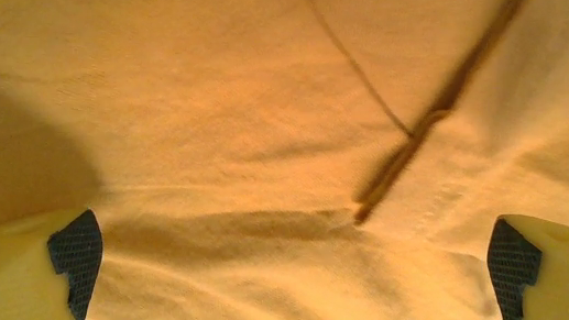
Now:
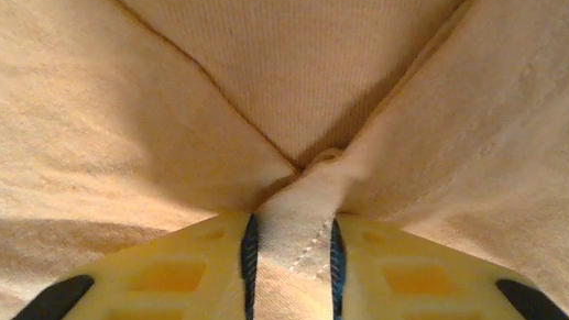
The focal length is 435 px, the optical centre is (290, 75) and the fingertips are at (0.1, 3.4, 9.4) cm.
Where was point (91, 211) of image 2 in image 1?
[247, 201]
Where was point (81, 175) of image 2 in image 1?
[253, 164]
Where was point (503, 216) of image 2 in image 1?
[555, 148]
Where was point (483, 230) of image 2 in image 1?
[543, 163]
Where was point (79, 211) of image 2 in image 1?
[238, 202]
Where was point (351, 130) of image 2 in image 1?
[452, 92]
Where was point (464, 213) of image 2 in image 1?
[526, 153]
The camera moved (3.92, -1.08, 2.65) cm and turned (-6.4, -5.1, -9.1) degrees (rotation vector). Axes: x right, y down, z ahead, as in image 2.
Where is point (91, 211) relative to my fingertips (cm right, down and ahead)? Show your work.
In image 1: (247, 201)
Lens distortion: small
With the camera's turn undone = (247, 201) rotated by (6.4, 5.1, 9.1) degrees = (271, 144)
Parallax in x = 271 - 91 = 180 px
Pixels from centre = 271 - 290 = -19 px
Depth = (focal length * move right - pixels from centre * move ahead) / parallax = (435 * 3.92 - (-19) * 2.65) / 180 = (1705.2 - (-50.35)) / 180 = 1755.55 / 180 = 9.8 cm
Right of the camera = (x - centre x) * depth / focal length = (91 - 290) * 9.8 / 435 = -4.5 cm
Down from the camera = (y - centre y) * depth / focal length = (211 - 75) * 9.8 / 435 = 3.1 cm
From the fingertips = (right, down, depth) - fingertips = (-4.5, 3.1, 9.8) - (0.1, 3.4, 9.4) = (-4.6, -0.3, 0.4) cm
Would closing now pinch that exact spot? maybe
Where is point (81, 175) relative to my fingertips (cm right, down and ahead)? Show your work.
In image 1: (253, 164)
Lens distortion: small
With the camera's turn undone = (253, 164) rotated by (6.4, 5.1, 9.1) degrees = (282, 110)
Parallax in x = 282 - 81 = 201 px
Pixels from centre = 282 - 290 = -8 px
Depth = (focal length * move right - pixels from centre * move ahead) / parallax = (435 * 3.92 - (-8) * 2.65) / 201 = (1705.2 - (-21.2)) / 201 = 1726.4 / 201 = 8.6 cm
Right of the camera = (x - centre x) * depth / focal length = (81 - 290) * 8.6 / 435 = -4.1 cm
Down from the camera = (y - centre y) * depth / focal length = (175 - 75) * 8.6 / 435 = 2.0 cm
From the fingertips = (right, down, depth) - fingertips = (-4.1, 2.0, 8.6) - (0.1, 3.4, 9.4) = (-4.2, -1.4, -0.8) cm
Would closing now pinch that exact spot? maybe
